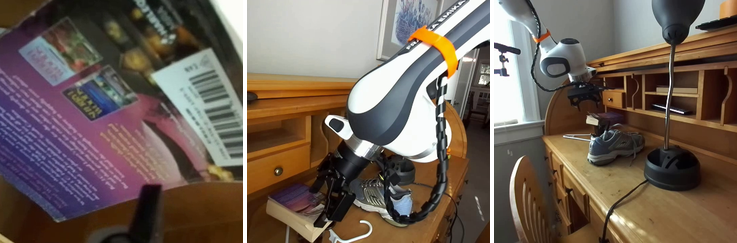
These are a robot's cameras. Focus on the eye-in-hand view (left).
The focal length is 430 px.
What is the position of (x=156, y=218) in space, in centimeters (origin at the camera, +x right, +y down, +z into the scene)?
(1.1, 3.0, 13.1)

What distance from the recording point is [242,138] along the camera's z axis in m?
0.175

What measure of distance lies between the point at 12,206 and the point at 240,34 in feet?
1.123

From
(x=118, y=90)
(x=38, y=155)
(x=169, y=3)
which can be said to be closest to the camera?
(x=169, y=3)

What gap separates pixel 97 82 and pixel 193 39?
48mm

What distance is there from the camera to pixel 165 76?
0.561 ft

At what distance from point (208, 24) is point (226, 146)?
0.186 feet

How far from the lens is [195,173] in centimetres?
20.0

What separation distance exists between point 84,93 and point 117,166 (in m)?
0.044

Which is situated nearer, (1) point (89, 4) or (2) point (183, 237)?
(1) point (89, 4)

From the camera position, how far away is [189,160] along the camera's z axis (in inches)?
7.75

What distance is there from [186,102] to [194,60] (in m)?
0.021

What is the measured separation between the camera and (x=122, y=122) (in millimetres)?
196

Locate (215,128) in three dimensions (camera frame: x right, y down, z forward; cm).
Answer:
(3.9, 0.3, 17.8)

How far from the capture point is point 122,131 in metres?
0.200

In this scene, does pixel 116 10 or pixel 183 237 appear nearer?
pixel 116 10

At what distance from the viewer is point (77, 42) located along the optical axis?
17.5 centimetres

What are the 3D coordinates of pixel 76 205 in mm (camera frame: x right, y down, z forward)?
(-24, 47, 249)

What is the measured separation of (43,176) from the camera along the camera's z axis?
0.788ft

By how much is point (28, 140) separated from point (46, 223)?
0.709ft

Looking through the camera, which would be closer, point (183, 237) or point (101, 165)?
point (101, 165)

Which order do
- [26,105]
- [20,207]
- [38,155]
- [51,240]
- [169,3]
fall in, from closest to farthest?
[169,3], [26,105], [38,155], [51,240], [20,207]

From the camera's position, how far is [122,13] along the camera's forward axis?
16.0 cm
